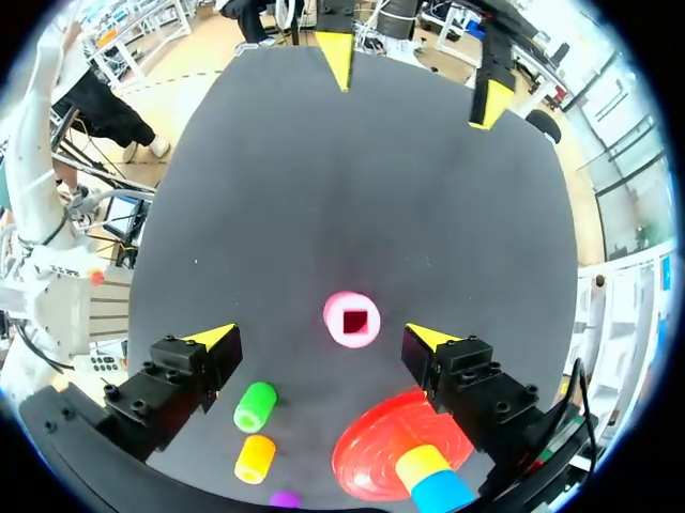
Looking at the surface at (166, 134) and the surface at (263, 114), the camera sits closer to the surface at (263, 114).
Looking at the pink cylinder seen at (350, 317) and the surface at (505, 253), the camera sits closer to the pink cylinder seen at (350, 317).
Looking at the surface at (402, 278) and the surface at (492, 137), the camera sits closer to the surface at (402, 278).
In this image, the depth of the surface at (287, 200) is roughly 20.8 centimeters.
Seen from the camera, the surface at (518, 215) lies at a depth of 21.3 centimeters.
From the surface at (402, 278) to the pink cylinder seen at (350, 317) it is 7.9 centimeters.
Between the surface at (287, 200) and the surface at (518, 215), the distance is 28.2 centimeters.
